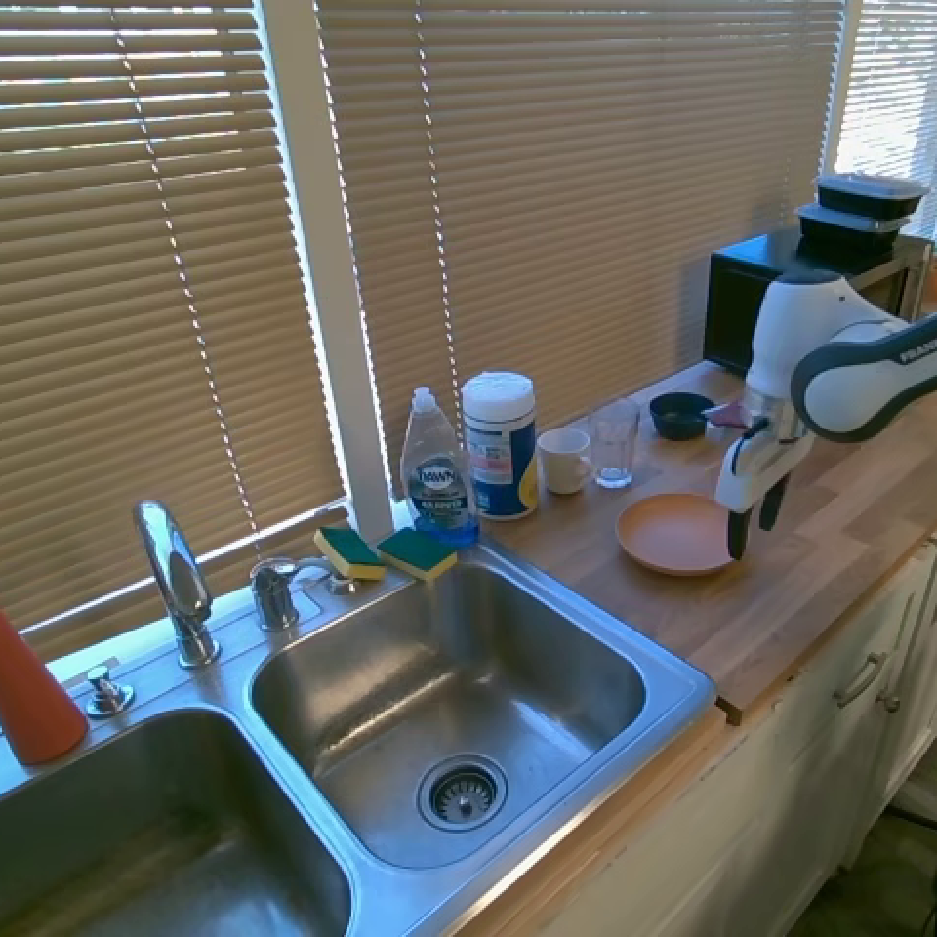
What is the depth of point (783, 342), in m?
0.83
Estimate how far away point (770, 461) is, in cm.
90.8
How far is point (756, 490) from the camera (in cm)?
89.9
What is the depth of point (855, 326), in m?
0.80
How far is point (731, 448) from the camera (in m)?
0.87
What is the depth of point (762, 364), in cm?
86.1
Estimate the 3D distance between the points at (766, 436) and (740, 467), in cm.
5.6
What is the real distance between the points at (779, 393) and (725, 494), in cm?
12.7
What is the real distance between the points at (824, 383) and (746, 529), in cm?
26.3
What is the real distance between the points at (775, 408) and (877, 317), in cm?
14.0
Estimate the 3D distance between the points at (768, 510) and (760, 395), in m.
0.21
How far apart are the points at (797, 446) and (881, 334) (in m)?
0.22
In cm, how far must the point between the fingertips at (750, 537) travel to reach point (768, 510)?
4.6
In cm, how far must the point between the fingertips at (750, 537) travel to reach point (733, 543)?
5.2
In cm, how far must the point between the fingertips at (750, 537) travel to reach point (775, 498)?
6.0
